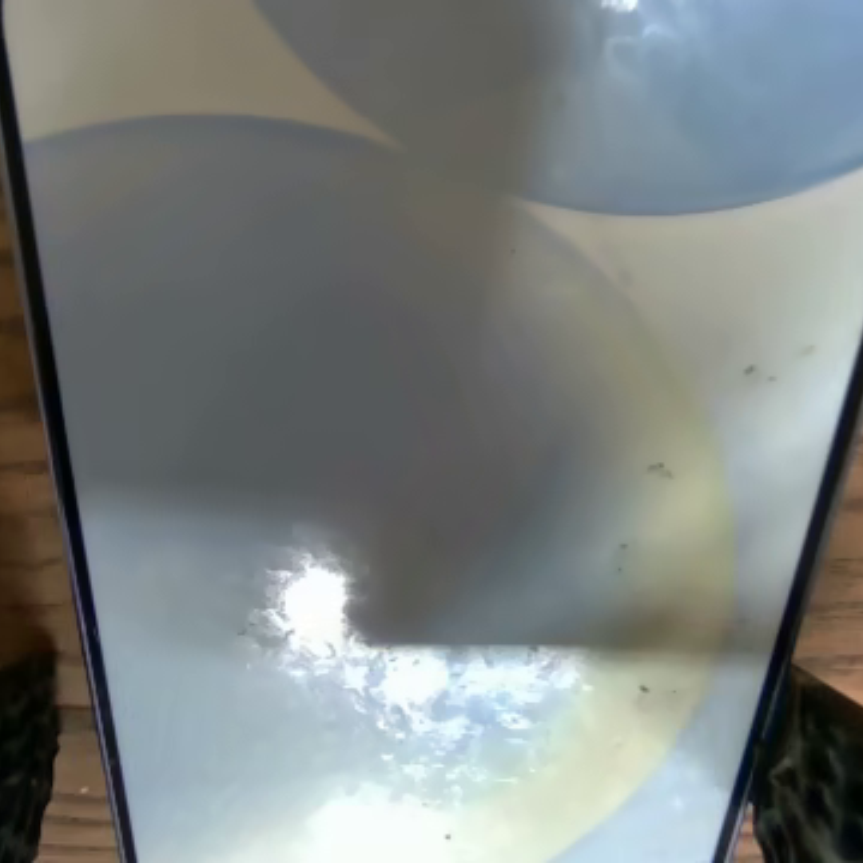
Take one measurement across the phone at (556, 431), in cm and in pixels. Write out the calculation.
Real size ≈ 8.2 cm
Edge pixels: (49, 431), (854, 431)
Size in the image = 854 - 49 = 805 px
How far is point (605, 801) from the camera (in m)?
0.097
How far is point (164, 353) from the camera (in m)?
0.075
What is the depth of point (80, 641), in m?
0.091
